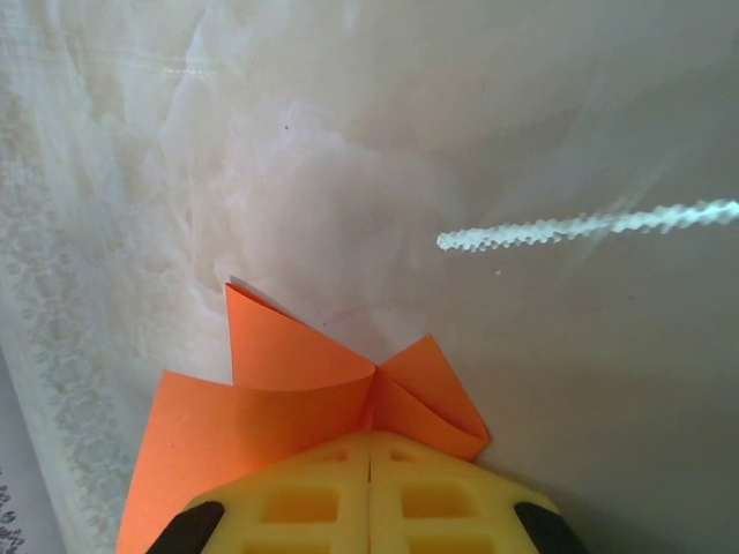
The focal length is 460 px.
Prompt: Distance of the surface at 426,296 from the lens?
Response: Approximately 7.5 centimeters.

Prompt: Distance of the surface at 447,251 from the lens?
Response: Approximately 7.0 centimeters.

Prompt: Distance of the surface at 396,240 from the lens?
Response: Approximately 7.6 centimeters.

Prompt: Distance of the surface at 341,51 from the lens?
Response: Approximately 7.4 centimeters.

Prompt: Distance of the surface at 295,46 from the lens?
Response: Approximately 8.1 centimeters.

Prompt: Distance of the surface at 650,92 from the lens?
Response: Approximately 4.8 centimeters.

